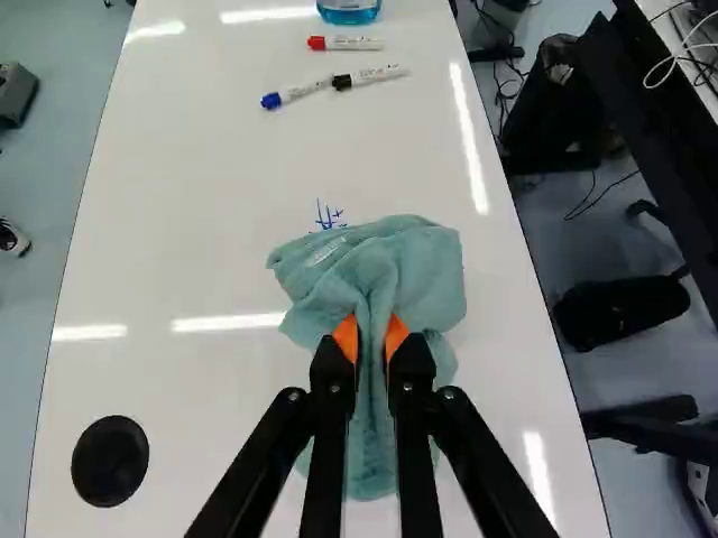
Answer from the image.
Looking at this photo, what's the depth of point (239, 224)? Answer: 0.358 metres
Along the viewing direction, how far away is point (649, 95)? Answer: 0.517 metres
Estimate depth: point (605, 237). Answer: 1.202 metres
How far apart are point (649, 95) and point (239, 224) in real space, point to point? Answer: 0.818 metres
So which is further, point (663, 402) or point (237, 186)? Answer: point (663, 402)
